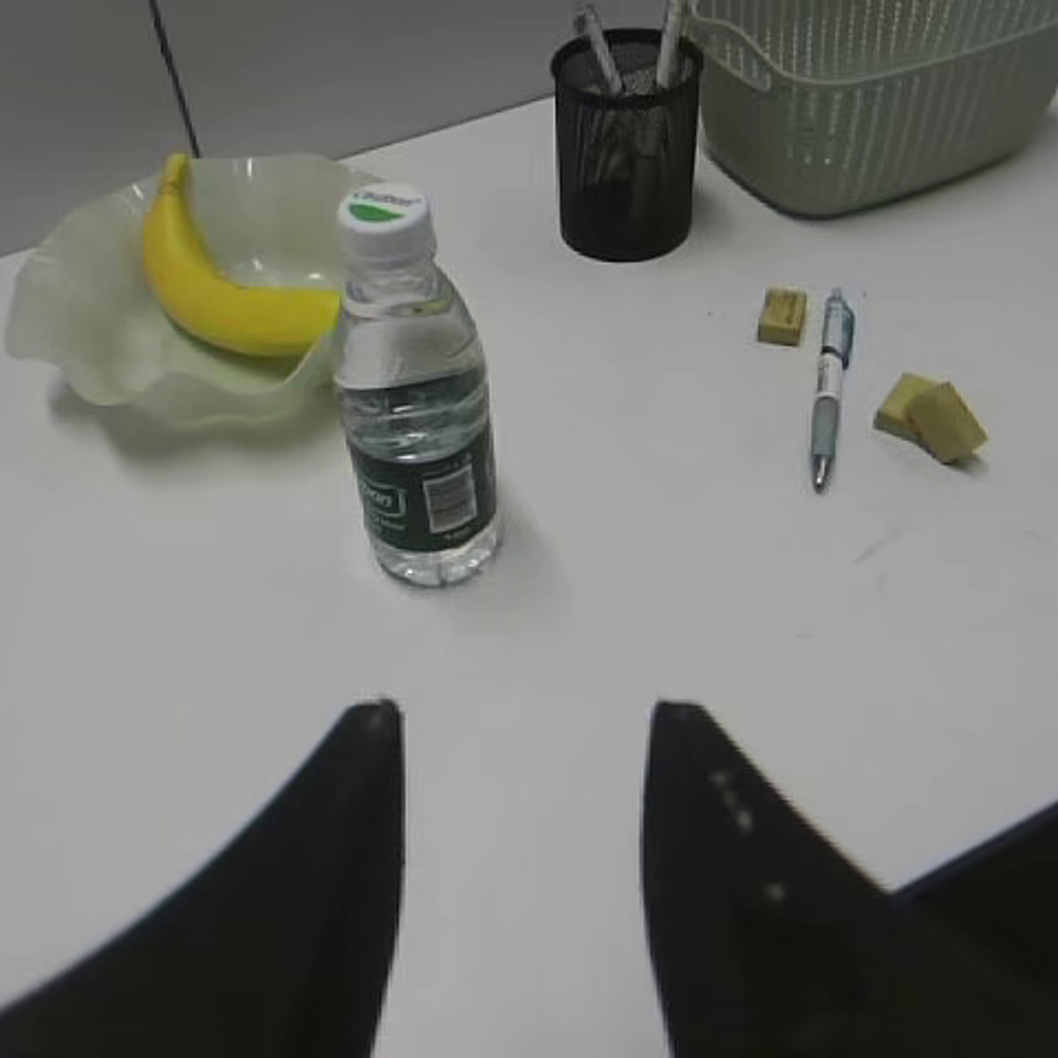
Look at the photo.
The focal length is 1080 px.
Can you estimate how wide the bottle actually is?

5.3 cm.

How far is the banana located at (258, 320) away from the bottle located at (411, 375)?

18.6 cm.

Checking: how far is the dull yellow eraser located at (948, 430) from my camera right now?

47.8 cm.

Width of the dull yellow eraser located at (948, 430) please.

2.6 cm.

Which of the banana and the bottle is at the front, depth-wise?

The bottle.

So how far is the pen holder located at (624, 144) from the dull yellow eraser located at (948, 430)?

22.4 cm.

